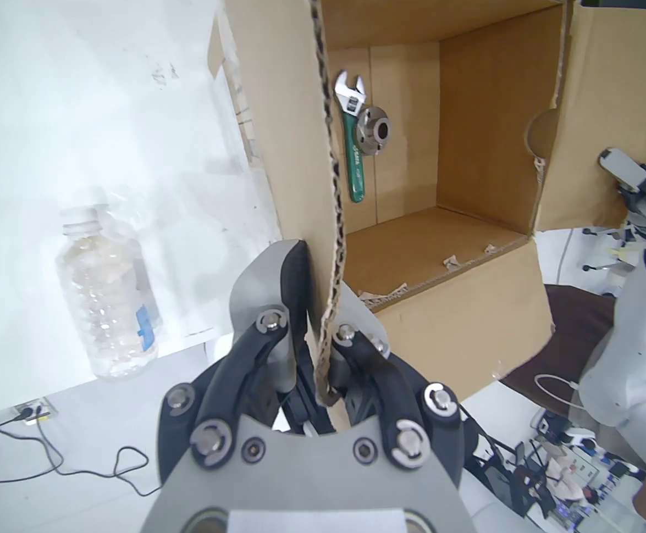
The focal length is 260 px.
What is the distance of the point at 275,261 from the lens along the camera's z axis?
102 mm

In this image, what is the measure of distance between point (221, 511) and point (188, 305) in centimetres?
32.4

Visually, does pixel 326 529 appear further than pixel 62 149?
No

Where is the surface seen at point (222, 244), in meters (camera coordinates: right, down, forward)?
(-0.128, -0.028, 0.329)

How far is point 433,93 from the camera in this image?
0.33 metres

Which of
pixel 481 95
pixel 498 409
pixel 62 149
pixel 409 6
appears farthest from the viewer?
pixel 498 409

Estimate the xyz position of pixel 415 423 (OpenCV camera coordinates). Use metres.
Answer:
(0.024, 0.040, 0.067)

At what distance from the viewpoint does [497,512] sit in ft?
1.30

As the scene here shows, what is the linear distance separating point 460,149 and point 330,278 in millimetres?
342

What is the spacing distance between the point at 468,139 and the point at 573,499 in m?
4.48

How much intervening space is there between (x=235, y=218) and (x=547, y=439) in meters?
5.12

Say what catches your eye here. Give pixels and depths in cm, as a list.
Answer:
- wrench (353, 153): 30.9 cm

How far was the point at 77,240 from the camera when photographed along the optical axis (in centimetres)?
24.6

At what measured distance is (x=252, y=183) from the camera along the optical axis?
0.33 metres

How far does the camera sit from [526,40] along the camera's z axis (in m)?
0.23

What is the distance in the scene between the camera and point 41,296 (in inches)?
9.85

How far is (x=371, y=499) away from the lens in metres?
0.05
